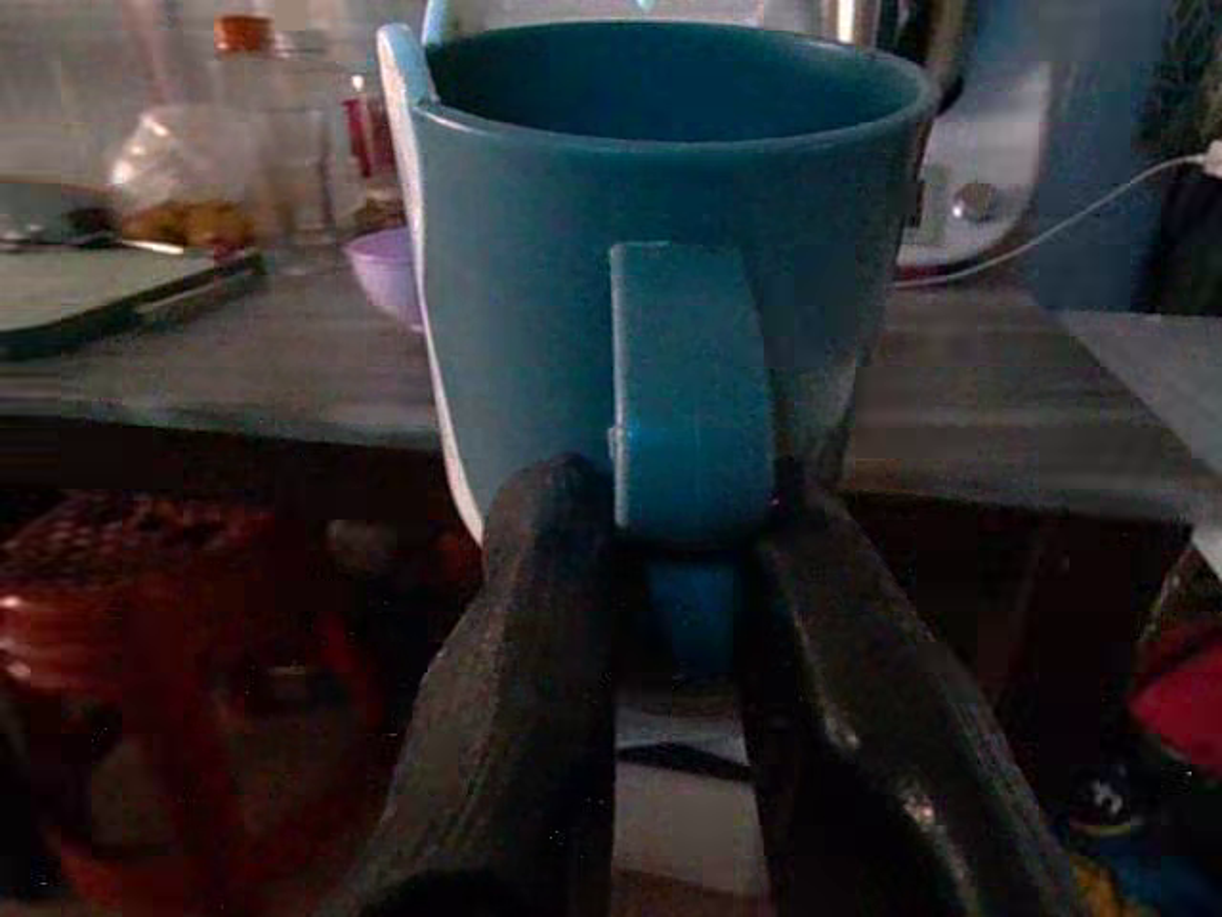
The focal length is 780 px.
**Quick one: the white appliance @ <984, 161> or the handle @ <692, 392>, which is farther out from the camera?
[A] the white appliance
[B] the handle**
A

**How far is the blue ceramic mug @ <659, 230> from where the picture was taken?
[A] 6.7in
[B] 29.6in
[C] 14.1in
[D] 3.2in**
D

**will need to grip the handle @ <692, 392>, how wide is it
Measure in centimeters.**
1.5cm

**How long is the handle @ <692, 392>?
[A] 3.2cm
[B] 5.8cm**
A

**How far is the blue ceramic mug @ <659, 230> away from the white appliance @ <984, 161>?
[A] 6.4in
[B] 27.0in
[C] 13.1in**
B

